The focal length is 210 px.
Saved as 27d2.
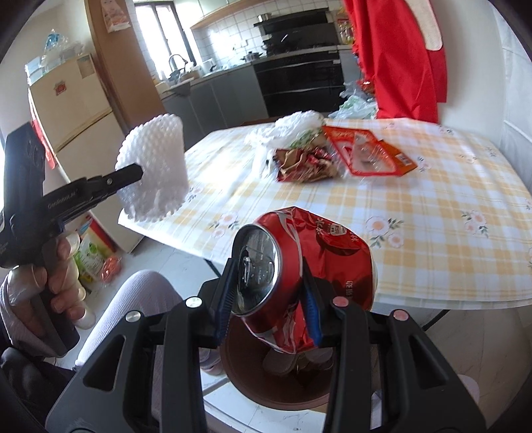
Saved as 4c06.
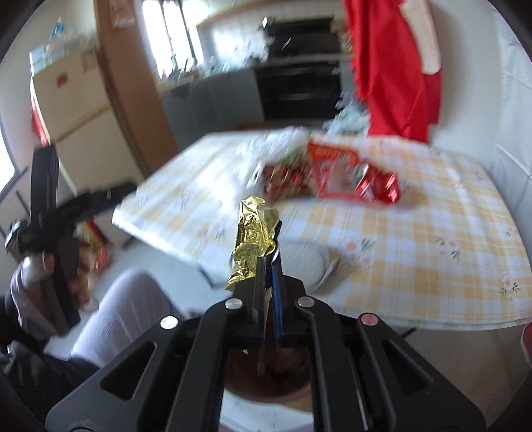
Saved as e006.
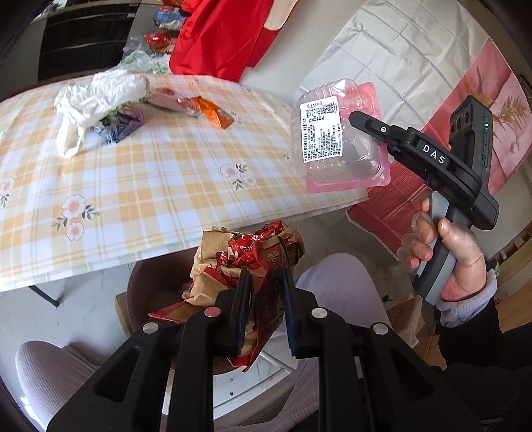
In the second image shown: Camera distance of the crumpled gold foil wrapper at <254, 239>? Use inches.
5.9 inches.
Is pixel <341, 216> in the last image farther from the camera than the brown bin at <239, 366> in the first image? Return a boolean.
True
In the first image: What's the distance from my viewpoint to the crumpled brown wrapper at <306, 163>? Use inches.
14.7 inches.
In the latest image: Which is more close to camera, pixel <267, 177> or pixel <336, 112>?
Pixel <336, 112>.
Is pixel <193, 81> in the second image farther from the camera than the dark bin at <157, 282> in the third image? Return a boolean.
True
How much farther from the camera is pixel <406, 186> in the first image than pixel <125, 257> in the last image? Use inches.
4.9 inches.
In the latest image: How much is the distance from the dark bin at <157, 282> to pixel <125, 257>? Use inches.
8.5 inches.
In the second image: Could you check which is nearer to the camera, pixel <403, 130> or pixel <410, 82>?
Pixel <410, 82>.
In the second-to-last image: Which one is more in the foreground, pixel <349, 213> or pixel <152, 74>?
Pixel <349, 213>.
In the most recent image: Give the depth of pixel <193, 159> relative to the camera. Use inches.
13.0 inches.
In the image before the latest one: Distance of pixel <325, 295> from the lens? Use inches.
10.6 inches.
